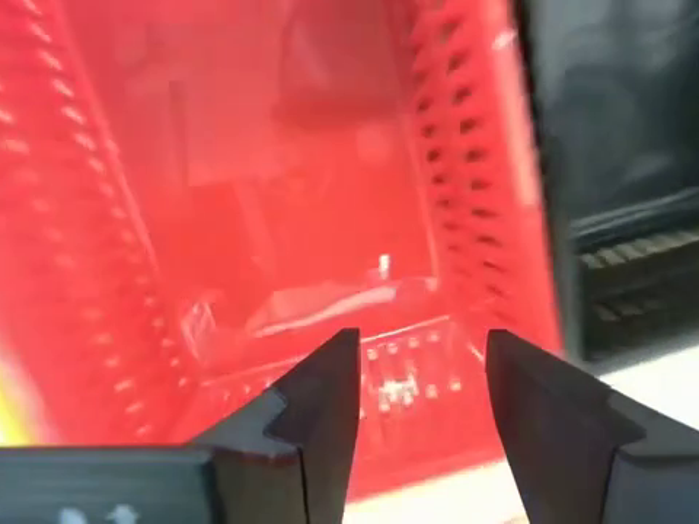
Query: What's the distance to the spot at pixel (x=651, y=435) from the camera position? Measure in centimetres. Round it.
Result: Maybe 6 centimetres.
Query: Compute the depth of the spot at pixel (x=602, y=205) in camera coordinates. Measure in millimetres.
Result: 199 millimetres, roughly.
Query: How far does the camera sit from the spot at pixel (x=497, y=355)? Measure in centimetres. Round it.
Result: 9 centimetres or so.
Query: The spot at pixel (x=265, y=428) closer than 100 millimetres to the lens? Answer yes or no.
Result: yes
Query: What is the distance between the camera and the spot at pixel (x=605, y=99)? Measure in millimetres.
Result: That's 194 millimetres.
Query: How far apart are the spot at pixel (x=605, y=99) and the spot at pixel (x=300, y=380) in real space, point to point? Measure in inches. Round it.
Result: Approximately 7 inches.
